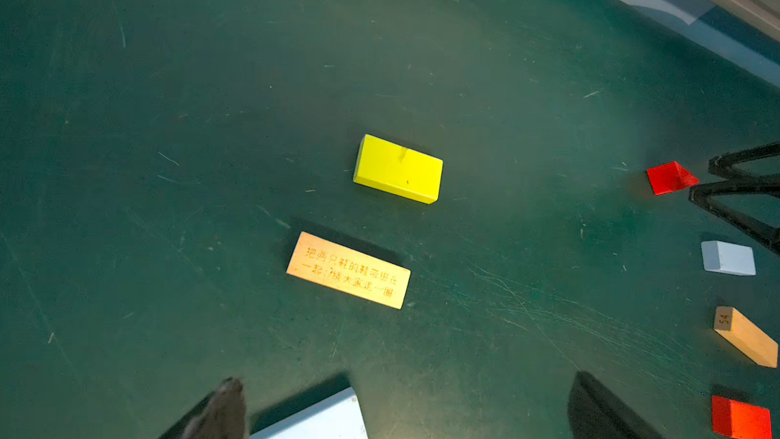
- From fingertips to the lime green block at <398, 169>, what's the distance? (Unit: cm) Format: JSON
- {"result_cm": 13.7}
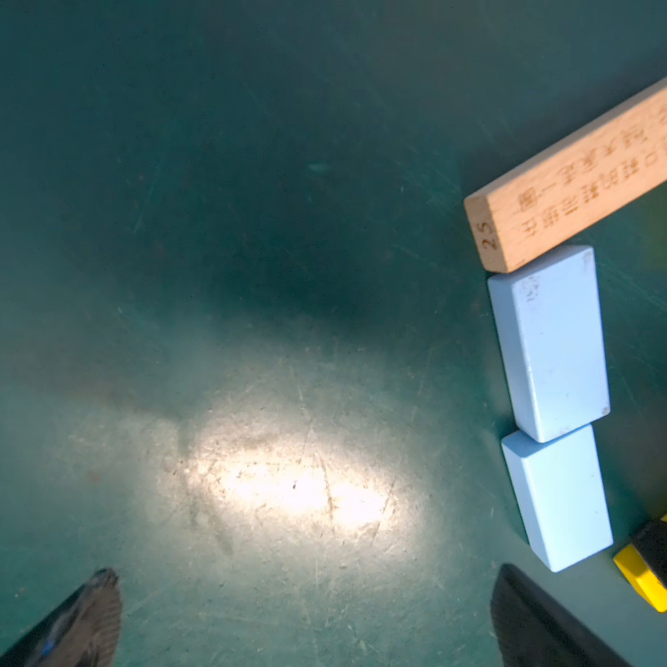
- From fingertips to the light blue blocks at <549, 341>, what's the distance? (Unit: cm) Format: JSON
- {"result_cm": 10.1}
